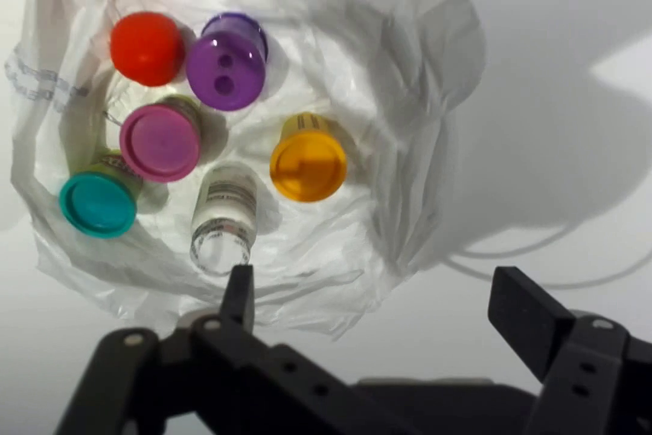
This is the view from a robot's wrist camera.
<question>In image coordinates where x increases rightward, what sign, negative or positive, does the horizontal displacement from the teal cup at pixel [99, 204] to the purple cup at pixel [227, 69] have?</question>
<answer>Positive.</answer>
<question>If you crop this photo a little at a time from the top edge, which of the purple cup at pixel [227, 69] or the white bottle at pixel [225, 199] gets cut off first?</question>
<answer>The purple cup.</answer>
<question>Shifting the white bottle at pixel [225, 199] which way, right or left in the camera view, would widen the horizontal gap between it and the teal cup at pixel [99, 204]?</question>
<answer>Right.</answer>
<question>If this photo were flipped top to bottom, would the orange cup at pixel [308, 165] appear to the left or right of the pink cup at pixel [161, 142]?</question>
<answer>Right.</answer>
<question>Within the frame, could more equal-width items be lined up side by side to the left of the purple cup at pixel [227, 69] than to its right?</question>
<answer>No.</answer>
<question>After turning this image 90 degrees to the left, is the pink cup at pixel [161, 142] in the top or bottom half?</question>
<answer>Bottom.</answer>
